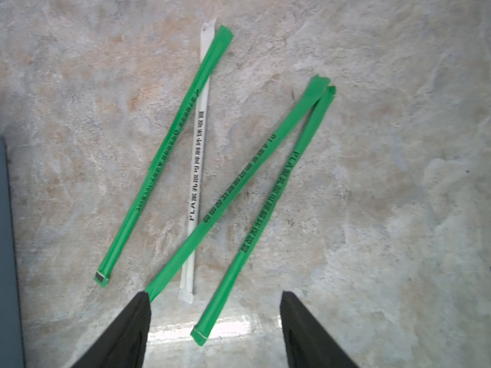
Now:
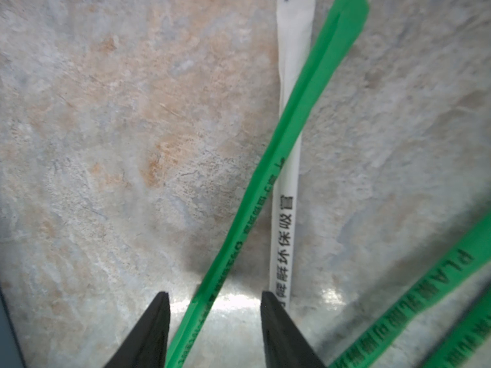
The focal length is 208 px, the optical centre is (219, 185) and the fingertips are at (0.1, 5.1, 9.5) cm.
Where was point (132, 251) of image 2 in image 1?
[114, 148]
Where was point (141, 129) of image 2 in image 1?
[130, 80]
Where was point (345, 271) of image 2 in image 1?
[230, 154]
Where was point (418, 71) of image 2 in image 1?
[256, 64]
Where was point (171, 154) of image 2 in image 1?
[145, 93]
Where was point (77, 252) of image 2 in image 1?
[77, 151]
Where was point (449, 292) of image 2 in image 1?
[270, 155]
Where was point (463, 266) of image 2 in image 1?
[272, 140]
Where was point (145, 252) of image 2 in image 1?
[123, 149]
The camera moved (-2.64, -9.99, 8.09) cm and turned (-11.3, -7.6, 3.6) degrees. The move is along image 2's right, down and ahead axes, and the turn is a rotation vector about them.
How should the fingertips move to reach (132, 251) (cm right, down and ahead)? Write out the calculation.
In image 1: (114, 148)
Lens distortion: small
With the camera's turn undone = (114, 148) rotated by (11.3, 7.6, -3.6) degrees = (139, 113)
Shift in y = 113 - 251 = -138 px
Pixels from centre = 113 - 185 = -72 px
Depth = (focal length · move down - pixels from centre · move ahead) / shift = (208 · (-9.99) - (-72) · 8.09) / (-138) = (-2077.92 - (-582.48)) / (-138) = -1495.44 / (-138) = 10.8 cm
Right of the camera ≈ -4.5 cm
Down from the camera ≈ 3.2 cm
Offset = (right, down, depth) - fingertips = (-4.5, 3.2, 10.8) - (0.1, 5.1, 9.5) = (-4.6, -1.9, 1.3) cm
Between the fingers? no
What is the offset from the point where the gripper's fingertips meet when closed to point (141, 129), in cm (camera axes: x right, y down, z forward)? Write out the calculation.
In image 1: (130, 80)
Lens distortion: small, but non-square pixels can throw off triangulation
Estimated depth ≈ 10.6 cm
Right of the camera ≈ -4.0 cm
Down from the camera ≈ -2.6 cm
Offset = (right, down, depth) - fingertips = (-4.0, -2.6, 10.6) - (0.1, 5.1, 9.5) = (-4.1, -7.7, 1.1) cm
Between the fingers? no
